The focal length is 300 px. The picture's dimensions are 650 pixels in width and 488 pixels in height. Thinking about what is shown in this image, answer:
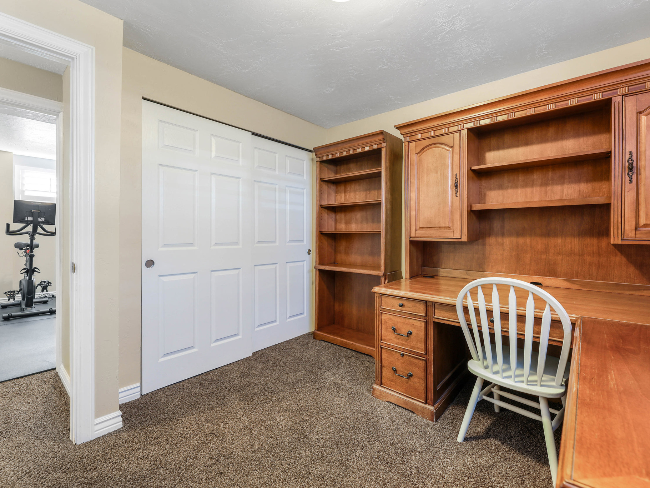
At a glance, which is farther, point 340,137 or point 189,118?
point 340,137

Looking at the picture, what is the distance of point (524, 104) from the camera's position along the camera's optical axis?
2027 mm

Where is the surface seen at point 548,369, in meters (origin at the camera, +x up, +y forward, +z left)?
(-0.67, 1.63, -1.19)

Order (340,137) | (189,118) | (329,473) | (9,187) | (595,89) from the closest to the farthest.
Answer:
(329,473), (595,89), (189,118), (340,137), (9,187)

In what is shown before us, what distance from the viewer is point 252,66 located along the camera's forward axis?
2227 mm

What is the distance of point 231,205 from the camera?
2.63 m

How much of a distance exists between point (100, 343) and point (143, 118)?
1.53 meters

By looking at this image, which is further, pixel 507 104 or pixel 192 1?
pixel 507 104

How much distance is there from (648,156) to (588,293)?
33.2 inches

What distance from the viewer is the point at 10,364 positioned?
98.6 inches

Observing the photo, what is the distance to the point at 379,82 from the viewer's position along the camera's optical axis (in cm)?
248

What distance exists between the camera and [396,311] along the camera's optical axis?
2.08 m

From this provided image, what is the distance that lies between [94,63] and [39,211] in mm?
3879

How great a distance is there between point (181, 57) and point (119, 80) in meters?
0.60

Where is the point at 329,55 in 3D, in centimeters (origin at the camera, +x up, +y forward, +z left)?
(132, 209, -3)

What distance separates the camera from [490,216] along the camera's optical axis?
2.45 meters

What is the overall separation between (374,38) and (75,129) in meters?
1.83

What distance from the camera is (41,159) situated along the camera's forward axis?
4.86 metres

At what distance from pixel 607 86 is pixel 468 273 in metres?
1.45

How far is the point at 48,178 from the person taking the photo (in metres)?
4.92

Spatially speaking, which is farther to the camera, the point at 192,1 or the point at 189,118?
the point at 189,118

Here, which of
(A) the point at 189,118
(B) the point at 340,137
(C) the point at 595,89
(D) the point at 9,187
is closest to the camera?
(C) the point at 595,89

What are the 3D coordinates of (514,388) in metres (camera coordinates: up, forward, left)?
(-0.71, 1.50, -0.93)
